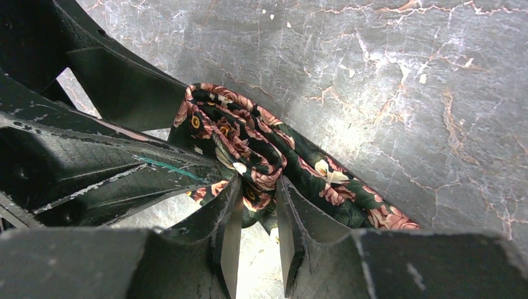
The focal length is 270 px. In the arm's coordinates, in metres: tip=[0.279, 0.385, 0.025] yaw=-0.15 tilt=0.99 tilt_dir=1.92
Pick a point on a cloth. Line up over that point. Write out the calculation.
Cloth: pixel (224, 127)
Where the gripper would land: (277, 176)
Gap right in the image ≈ -0.017 m
Gap up in the image ≈ 0.029 m
Image right, in the arm's axes = (cos(yaw), sin(yaw)) = (cos(-0.15), sin(-0.15)) = (0.989, -0.149)
Image up, in the arm's axes = (-sin(yaw), cos(yaw)) = (0.149, 0.989)
Move = gap right * image right + gap up * image up = -0.017 * (0.989, -0.149) + 0.029 * (0.149, 0.989) = (-0.012, 0.031) m
Goal = tip + move = (0.279, 0.385) + (-0.012, 0.031) = (0.267, 0.416) m
Distance to move = sqrt((-0.012)^2 + 0.031^2) = 0.033 m
Lined up to begin with (within 0.02 m)? 0.033 >= 0.02, so no
